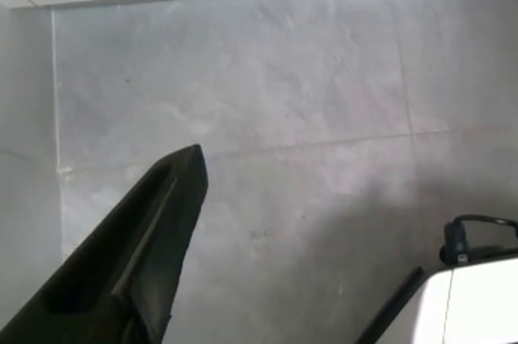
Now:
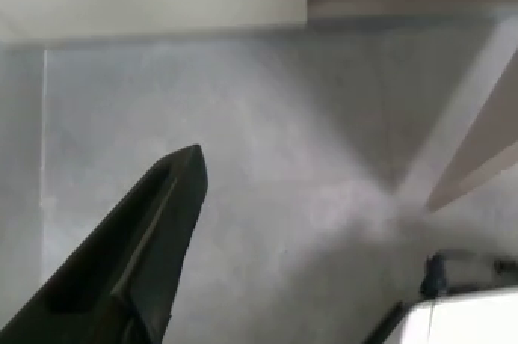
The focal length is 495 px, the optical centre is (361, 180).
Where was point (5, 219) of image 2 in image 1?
[21, 187]
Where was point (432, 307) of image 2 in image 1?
[451, 275]
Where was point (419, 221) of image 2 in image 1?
[439, 181]
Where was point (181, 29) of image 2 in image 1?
out of view
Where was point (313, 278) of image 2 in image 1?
[331, 241]
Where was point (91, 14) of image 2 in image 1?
out of view
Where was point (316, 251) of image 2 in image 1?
[333, 214]
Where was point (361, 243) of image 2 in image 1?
[380, 205]
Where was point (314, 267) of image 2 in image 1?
[332, 230]
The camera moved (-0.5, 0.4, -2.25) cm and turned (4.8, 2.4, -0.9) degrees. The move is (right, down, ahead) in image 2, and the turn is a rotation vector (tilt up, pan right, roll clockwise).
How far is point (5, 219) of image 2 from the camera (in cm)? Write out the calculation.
In image 1: (21, 187)
Lens distortion: too large to triangulate
Estimated depth ≈ 67.1 cm
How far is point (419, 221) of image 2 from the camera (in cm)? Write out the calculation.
In image 1: (439, 181)
Lens distortion: small
With the camera's turn undone = (439, 181) rotated by (-4.8, -2.4, 0.9) degrees = (418, 224)
Disparity in y = 224 - 221 = 3 px, too small to triangulate
Estimated depth ≈ 82.5 cm
